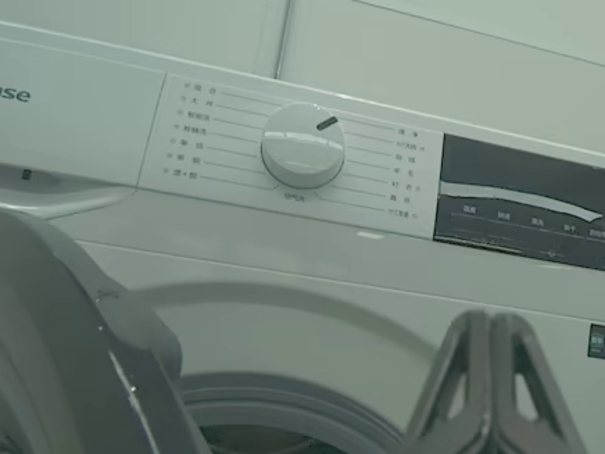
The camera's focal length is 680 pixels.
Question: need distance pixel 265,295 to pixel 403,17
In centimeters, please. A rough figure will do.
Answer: 57

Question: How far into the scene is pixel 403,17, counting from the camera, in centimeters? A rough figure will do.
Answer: 90

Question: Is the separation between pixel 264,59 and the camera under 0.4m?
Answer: no

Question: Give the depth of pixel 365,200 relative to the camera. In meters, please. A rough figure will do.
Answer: 0.47

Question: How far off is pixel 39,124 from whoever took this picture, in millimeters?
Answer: 423

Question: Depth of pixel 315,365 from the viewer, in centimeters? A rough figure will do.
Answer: 46

